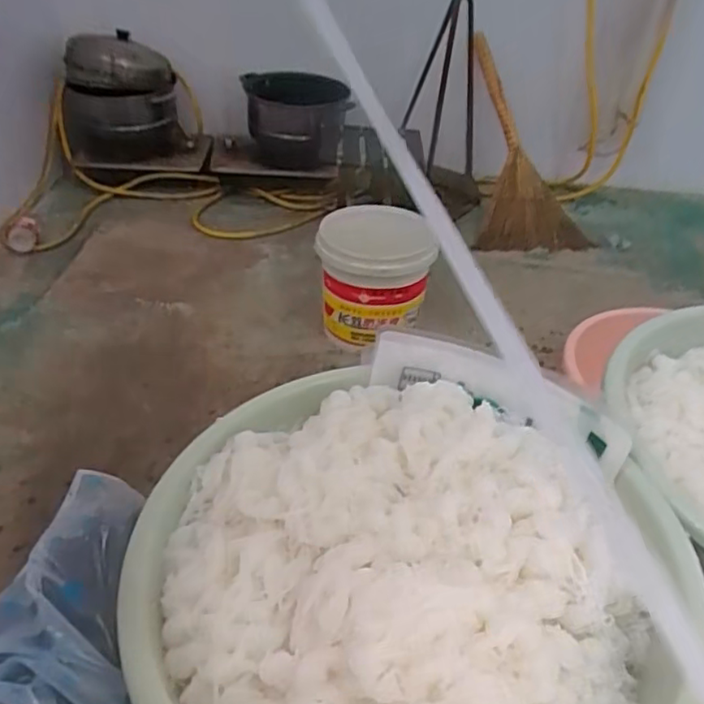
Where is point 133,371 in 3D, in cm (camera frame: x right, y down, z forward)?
(-45.3, 4.1, 134.0)

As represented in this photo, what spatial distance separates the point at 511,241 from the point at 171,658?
1644 millimetres

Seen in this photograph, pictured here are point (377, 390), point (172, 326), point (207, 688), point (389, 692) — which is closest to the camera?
point (389, 692)

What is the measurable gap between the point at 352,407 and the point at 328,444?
0.061 m

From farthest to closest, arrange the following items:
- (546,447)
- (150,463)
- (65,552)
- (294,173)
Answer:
(294,173) > (150,463) > (546,447) > (65,552)

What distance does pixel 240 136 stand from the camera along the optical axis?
219.8cm

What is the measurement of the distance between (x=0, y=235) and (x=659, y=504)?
1743 millimetres

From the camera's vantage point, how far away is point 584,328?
1271mm

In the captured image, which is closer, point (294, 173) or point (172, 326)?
point (172, 326)

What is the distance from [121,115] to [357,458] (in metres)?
1.845

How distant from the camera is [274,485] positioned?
0.581m

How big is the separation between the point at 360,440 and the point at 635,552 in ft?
0.861

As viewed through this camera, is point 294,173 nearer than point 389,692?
No

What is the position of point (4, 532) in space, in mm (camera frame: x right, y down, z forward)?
(-560, 291, 1042)

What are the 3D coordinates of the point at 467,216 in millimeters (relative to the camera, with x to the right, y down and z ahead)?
(376, -441, 2073)

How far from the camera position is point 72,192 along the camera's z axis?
211.6 cm

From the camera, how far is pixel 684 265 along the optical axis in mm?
1704

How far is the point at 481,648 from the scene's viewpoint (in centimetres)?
44.7

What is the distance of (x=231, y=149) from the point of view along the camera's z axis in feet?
7.628

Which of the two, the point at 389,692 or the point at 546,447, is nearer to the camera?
the point at 389,692

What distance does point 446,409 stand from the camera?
0.662 m

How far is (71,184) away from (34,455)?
4.103 ft

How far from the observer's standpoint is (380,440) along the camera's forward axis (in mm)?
623
